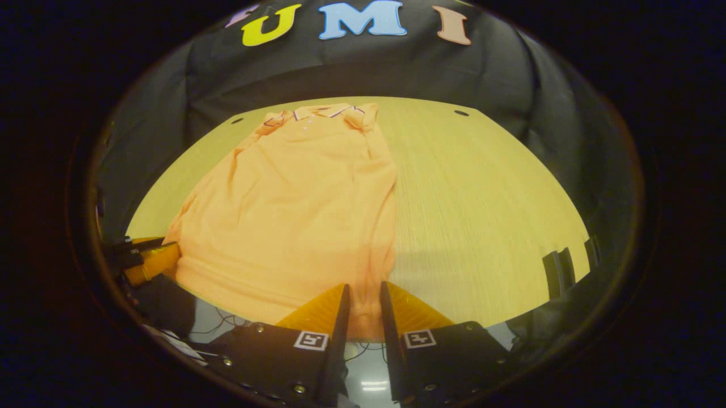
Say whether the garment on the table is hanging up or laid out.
It is laid out on the table.

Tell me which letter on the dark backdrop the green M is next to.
The M is light blue, not green; it's between the U and the I.

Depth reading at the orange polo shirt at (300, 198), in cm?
~22.0 cm

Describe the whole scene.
A light orange collared shirt lies on a pale wood-look table, seen through a fisheye lens. Gripper fingers with orange parts and black-and-white markers reach in from the bottom, and another orange and black gripper tip is at the left. Dark fabric hangs behind the table with large colourful letters on it.

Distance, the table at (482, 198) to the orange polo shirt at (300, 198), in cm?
~24.9 cm

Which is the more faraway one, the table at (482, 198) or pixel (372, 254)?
the table at (482, 198)

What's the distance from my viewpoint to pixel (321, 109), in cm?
~44.5 cm

